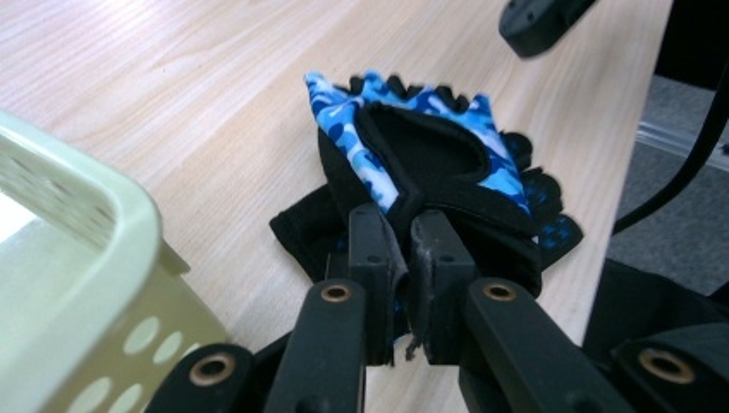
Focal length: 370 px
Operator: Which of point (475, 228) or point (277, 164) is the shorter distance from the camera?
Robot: Point (475, 228).
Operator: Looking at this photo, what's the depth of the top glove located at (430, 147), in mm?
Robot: Approximately 139 mm.
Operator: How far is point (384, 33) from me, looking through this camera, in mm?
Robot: Approximately 246 mm.
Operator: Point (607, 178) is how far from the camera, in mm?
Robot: Approximately 180 mm.
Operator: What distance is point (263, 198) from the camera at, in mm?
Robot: Approximately 172 mm.
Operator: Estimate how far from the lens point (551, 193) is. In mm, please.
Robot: Approximately 165 mm.
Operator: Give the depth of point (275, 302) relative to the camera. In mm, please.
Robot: Approximately 145 mm.
